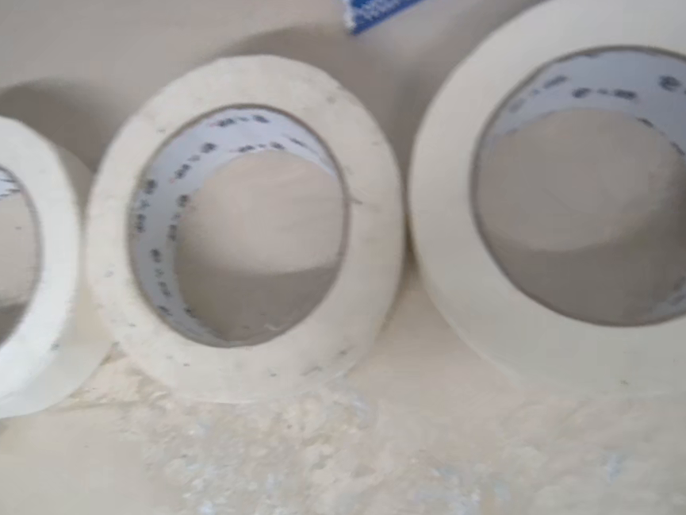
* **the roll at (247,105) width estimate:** 11.4 cm.
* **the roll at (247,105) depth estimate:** 19.0 cm.
